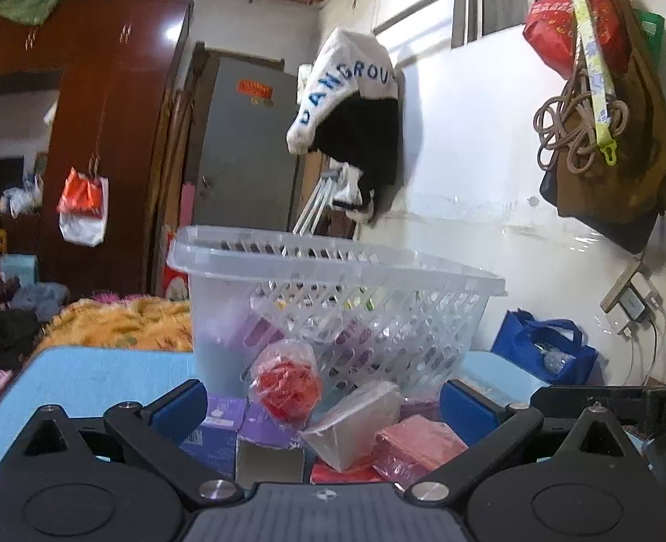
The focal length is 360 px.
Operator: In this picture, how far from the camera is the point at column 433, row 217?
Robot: About 1.24 metres from the camera.
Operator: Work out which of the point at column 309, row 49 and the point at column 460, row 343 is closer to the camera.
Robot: the point at column 460, row 343
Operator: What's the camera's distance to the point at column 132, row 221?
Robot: Estimated at 2.08 metres.
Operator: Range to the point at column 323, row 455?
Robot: It's about 0.17 metres away.
